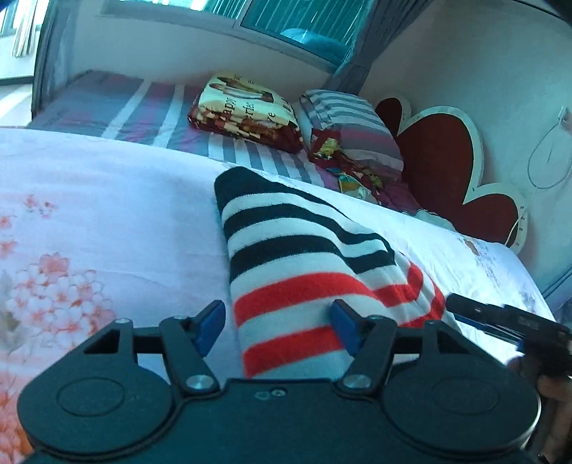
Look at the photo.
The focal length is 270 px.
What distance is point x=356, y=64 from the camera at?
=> 55.8 inches.
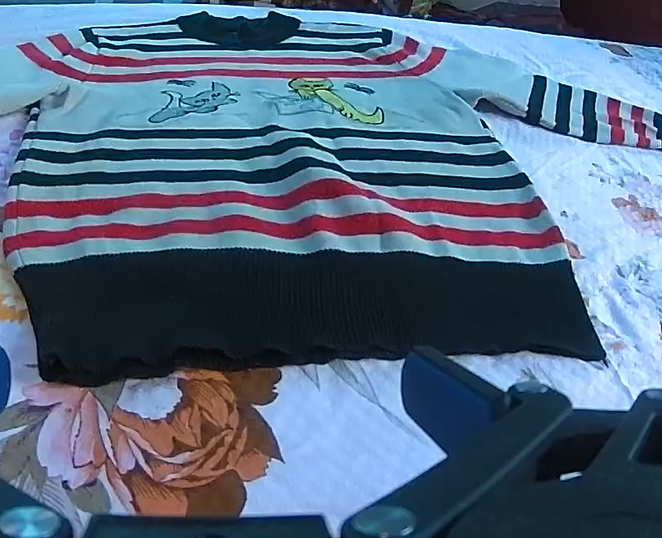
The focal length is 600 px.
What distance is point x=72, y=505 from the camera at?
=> 9.5 inches.
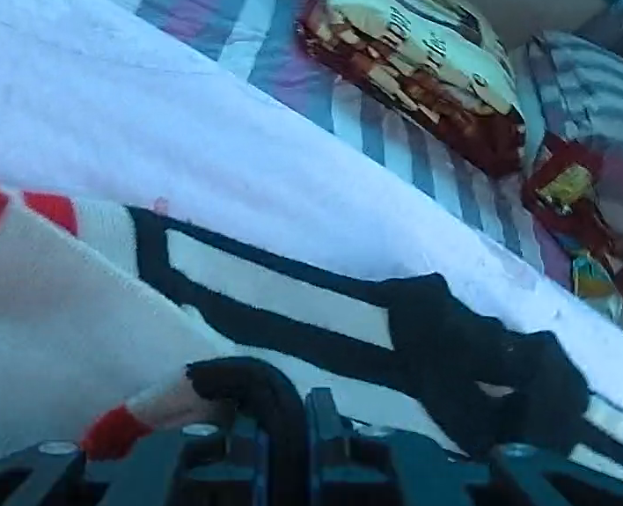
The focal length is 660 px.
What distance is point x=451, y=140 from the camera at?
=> 47.4 inches.
